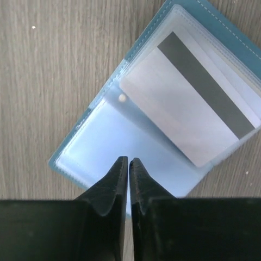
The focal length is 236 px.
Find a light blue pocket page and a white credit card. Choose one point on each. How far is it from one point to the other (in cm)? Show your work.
Light blue pocket page: at (105, 136), depth ≈ 16.7 cm
White credit card: at (198, 103), depth ≈ 15.5 cm
Gap in the image plane ≈ 6.6 cm
Depth gap = 16.7 - 15.5 = 1.2 cm
Straight-line distance = √(gap in the image plane² + depth gap²) = √(6.6² + 1.2²) = 6.7 cm
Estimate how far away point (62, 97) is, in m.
0.17
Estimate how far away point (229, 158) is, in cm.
18.3
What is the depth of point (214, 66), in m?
0.15
